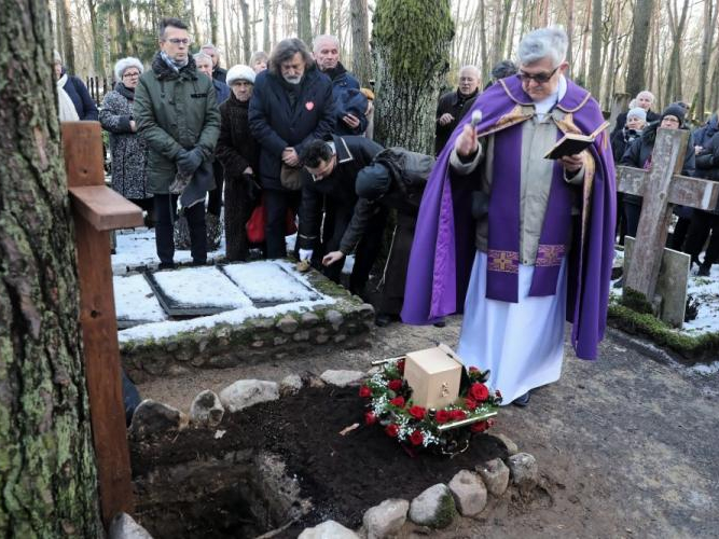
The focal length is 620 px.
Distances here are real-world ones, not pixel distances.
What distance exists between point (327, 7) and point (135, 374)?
2894 centimetres

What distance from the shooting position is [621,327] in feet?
17.1

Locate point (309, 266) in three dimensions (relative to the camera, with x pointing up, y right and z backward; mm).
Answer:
(23, -420, -5274)

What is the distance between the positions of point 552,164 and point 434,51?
8.27ft

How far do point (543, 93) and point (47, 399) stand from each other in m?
2.73

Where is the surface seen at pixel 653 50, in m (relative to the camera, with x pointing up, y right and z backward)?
(9.71, 13.02, -27.12)

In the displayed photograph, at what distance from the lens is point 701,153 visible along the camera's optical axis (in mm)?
6638

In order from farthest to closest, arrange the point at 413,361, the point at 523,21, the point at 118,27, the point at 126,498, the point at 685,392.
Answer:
the point at 523,21 > the point at 118,27 > the point at 685,392 > the point at 413,361 > the point at 126,498

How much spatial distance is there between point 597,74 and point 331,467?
58.9ft

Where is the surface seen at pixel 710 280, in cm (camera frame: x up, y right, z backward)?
(-12, 368, -640)

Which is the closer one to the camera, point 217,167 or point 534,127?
point 534,127

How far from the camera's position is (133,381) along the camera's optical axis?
3922 mm

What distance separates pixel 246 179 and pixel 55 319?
4011 mm

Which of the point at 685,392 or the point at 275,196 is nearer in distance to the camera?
the point at 685,392

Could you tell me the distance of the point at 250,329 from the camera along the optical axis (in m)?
4.19

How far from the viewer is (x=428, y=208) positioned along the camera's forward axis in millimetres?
3511

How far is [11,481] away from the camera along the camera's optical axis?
1830mm

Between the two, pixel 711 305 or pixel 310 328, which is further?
pixel 711 305

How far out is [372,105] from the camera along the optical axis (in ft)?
19.6

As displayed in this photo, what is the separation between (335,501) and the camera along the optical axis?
2660mm

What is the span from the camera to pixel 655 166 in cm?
489

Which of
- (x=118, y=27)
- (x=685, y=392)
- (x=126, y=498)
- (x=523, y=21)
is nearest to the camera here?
(x=126, y=498)

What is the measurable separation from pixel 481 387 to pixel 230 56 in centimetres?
4251
